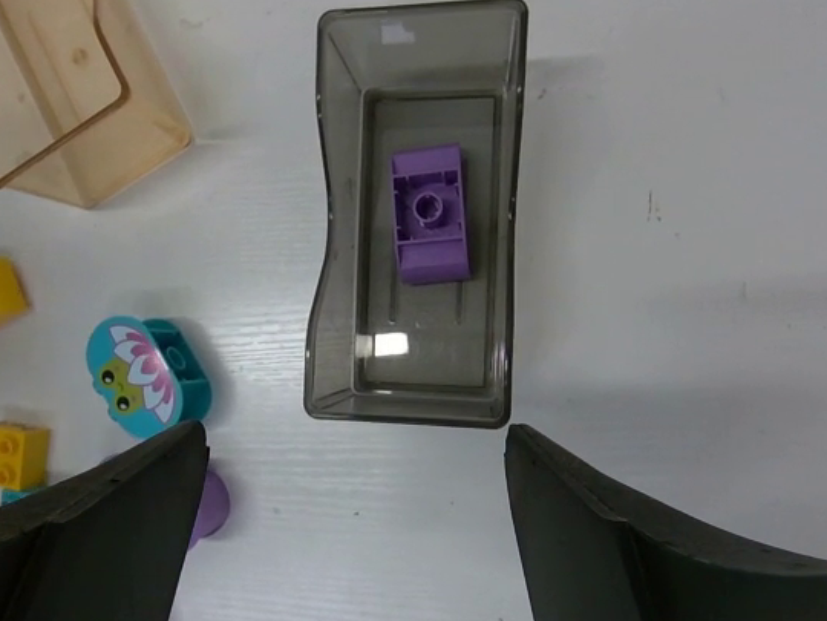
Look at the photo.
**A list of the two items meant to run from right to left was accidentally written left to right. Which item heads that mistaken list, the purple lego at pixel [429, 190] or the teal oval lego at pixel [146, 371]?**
the teal oval lego

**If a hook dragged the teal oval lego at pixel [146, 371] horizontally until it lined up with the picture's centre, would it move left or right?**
right

